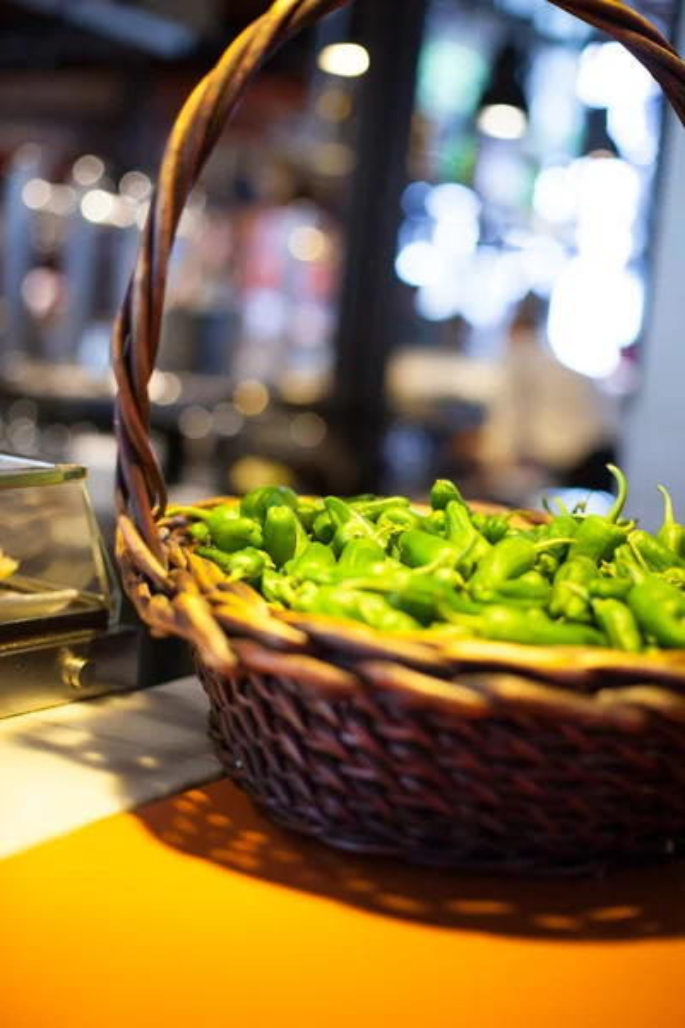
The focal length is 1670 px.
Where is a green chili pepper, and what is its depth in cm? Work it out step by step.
Pixel: (526, 627)
Opposite edges: (449, 617), (605, 639)
Apparent span = sqrt((605 - 449)^2 + (639 - 617)^2) = 158 px
True span ≈ 7.0 cm
Depth = focal length * true span / apparent span = 1670 * 7.0 / 158 = 74.0 cm
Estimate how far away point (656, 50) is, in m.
0.80
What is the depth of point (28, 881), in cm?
75.0
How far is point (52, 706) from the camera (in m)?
0.84
